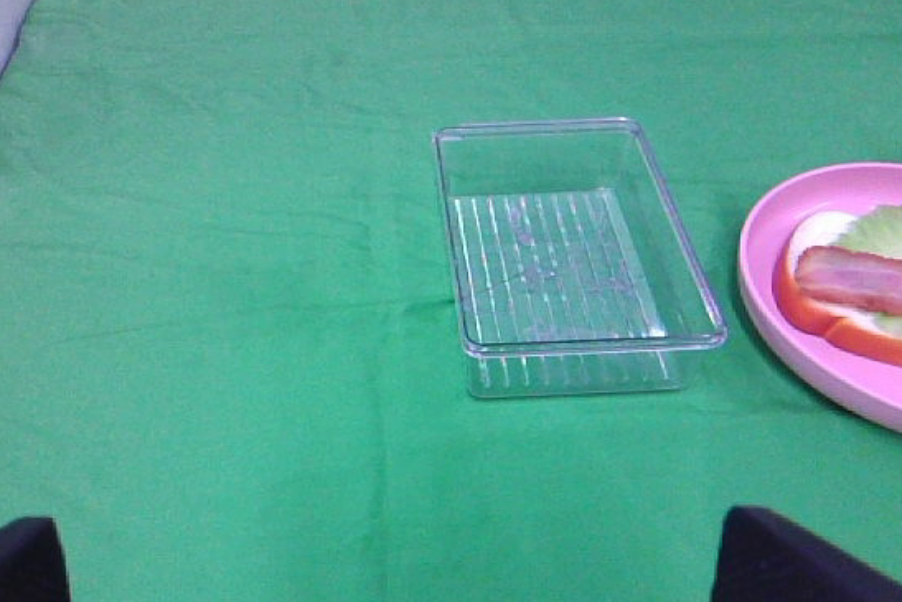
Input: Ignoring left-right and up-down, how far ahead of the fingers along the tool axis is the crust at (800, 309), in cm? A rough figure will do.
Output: 34 centimeters
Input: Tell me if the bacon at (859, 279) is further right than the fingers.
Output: Yes
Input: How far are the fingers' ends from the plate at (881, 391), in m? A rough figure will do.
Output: 0.41 meters
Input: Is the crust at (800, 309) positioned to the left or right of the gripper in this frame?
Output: Right
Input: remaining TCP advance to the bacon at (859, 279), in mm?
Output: 320 millimeters
